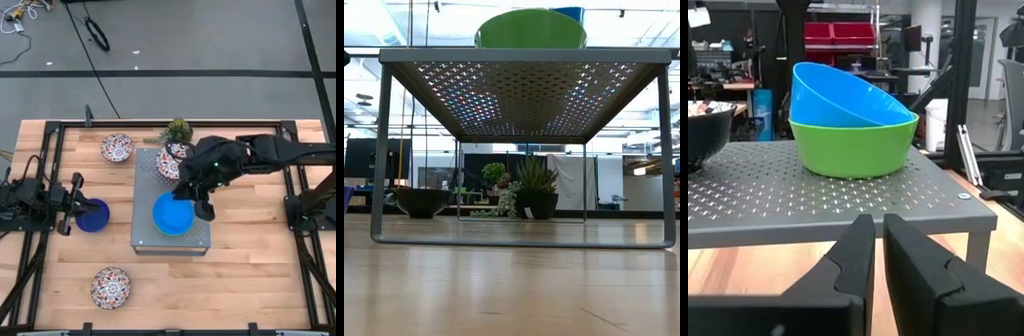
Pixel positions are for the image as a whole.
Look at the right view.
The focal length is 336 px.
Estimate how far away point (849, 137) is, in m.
0.264
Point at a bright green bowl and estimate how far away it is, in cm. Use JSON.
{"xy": [852, 151], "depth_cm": 27.1}
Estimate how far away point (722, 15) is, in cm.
426.7
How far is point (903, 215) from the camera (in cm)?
21.7
